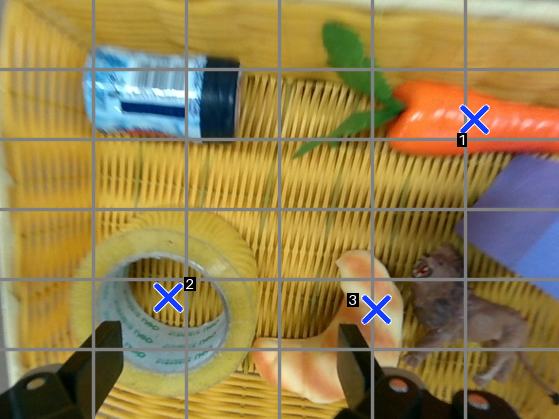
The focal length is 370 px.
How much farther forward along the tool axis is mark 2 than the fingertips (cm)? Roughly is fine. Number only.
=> 11
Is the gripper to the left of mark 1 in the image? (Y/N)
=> Y
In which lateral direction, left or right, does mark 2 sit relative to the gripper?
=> left
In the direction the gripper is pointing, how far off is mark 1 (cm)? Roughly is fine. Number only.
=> 5
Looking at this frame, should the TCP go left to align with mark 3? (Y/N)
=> N
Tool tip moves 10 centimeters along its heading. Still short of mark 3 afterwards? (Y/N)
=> N
